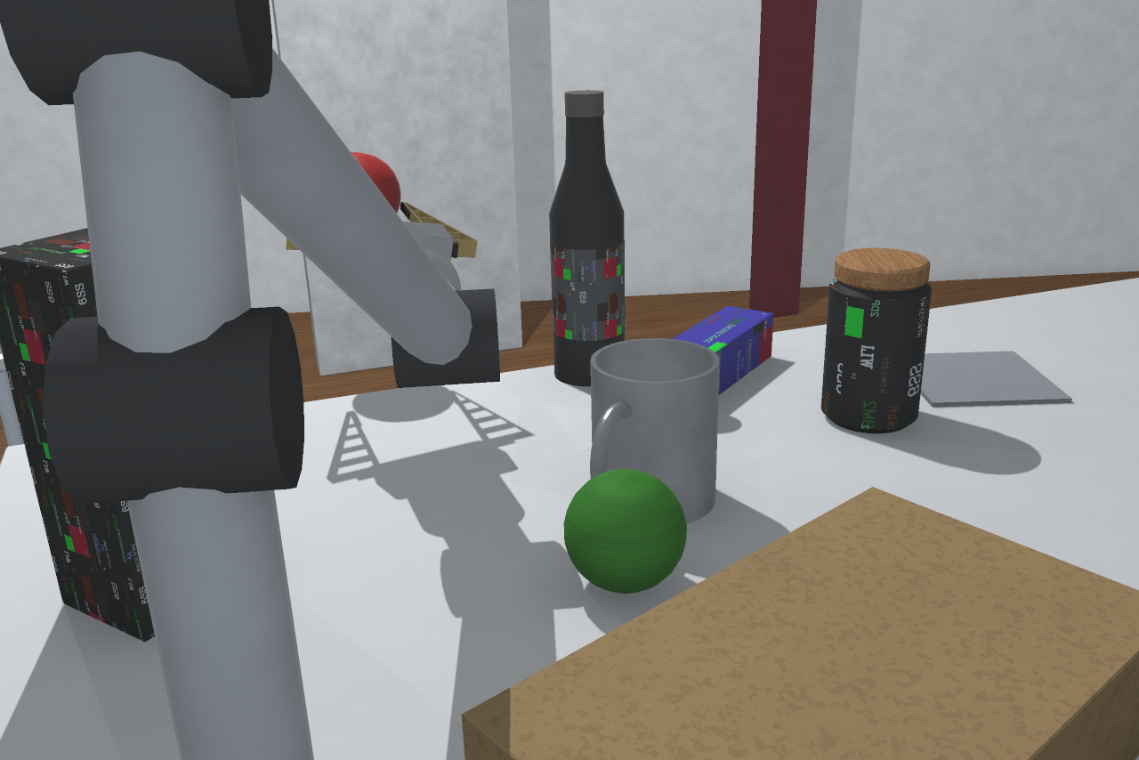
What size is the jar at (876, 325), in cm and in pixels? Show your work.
Real size ≈ 13.2 cm
Endpoints: (867, 433), (884, 248)
Size in pixels = √((884 - 867)² + (433 - 248)²) = 186 px
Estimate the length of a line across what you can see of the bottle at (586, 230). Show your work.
Real size ≈ 23.3 cm
Endpoints: (586, 90), (586, 385)
Size in pixels = 385 - 90 = 295 px
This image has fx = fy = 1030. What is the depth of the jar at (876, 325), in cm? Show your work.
Depth = focal length × real size / size in pixels = 1030 × 13.2 / 186 = 73.1 cm
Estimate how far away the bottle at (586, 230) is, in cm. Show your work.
Depth = focal length × real size / size in pixels = 1030 × 23.3 / 295 = 81.4 cm
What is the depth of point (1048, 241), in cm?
345.0
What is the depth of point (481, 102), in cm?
267.1
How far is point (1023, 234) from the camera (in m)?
3.43
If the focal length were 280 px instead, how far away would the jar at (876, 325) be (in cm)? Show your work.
Depth = focal length × real size / size in pixels = 280 × 13.2 / 186 = 19.9 cm
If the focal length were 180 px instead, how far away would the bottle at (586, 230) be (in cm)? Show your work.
Depth = focal length × real size / size in pixels = 180 × 23.3 / 295 = 14.2 cm
